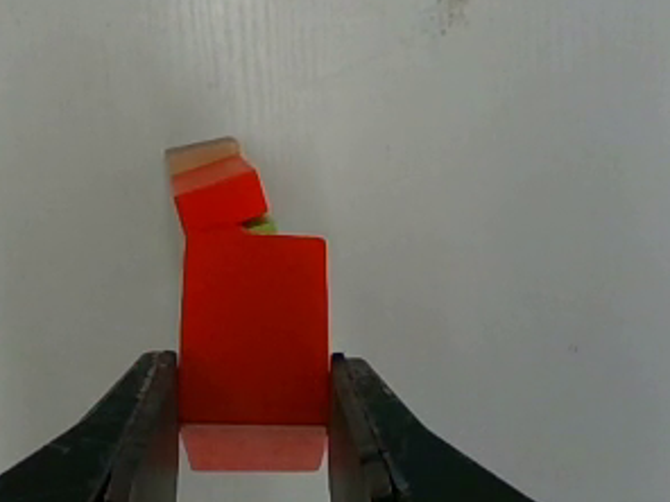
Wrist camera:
- Compare the depth of the red block near (x=256, y=326) and point (x=204, y=84). Which is farther?
- Point (x=204, y=84).
- Compare the depth of point (x=207, y=489) and point (x=315, y=457). Which is farther?
- Point (x=207, y=489).
- Compare the depth of point (x=220, y=267) and point (x=460, y=362). Which is farther?
- Point (x=460, y=362).
- Compare the depth of point (x=279, y=338) and point (x=546, y=109). Which is farther?
- Point (x=546, y=109).
- The red block near (x=256, y=326) to point (x=204, y=84), how far?
- 17.9 cm.
